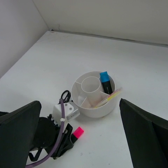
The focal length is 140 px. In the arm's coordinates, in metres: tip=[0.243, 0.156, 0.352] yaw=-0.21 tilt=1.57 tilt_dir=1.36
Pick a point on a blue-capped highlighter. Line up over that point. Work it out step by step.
Blue-capped highlighter: at (105, 81)
Spot straight below the gripper: (113, 162)
Offset right in the picture ~ 0.014 m (measured parallel to the ground, though from here the point appears left of the landing spot)
Offset up in the picture ~ 0.222 m
Picture right, in the arm's axes = (cos(yaw), sin(yaw)) = (cos(-0.21), sin(-0.21)) = (0.978, -0.208)
Picture up, in the arm's axes = (-sin(yaw), cos(yaw)) = (0.208, 0.978)
Move = offset right * picture right + offset up * picture up = 0.014 * (0.978, -0.208) + 0.222 * (0.208, 0.978) = (0.060, 0.214) m
New position = tip + move = (0.243, 0.156) + (0.060, 0.214) = (0.303, 0.370) m
Distance to move = sqrt(0.060**2 + 0.214**2) = 0.222 m
Already lined up (within 0.02 m)? 0.222 >= 0.02, so no
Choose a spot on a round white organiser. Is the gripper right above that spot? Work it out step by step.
Round white organiser: at (92, 111)
Spot straight below the gripper: (113, 162)
Offset right in the picture ~ -0.038 m
Offset up in the picture ~ 0.128 m
Picture right, in the arm's axes = (cos(yaw), sin(yaw)) = (cos(-0.21), sin(-0.21)) = (0.978, -0.208)
Picture up, in the arm's axes = (-sin(yaw), cos(yaw)) = (0.208, 0.978)
Move = offset right * picture right + offset up * picture up = -0.038 * (0.978, -0.208) + 0.128 * (0.208, 0.978) = (-0.011, 0.133) m
New position = tip + move = (0.243, 0.156) + (-0.011, 0.133) = (0.232, 0.289) m
Distance to move = sqrt((-0.011)**2 + 0.133**2) = 0.133 m
Lined up (within 0.02 m)? 0.133 >= 0.02, so no
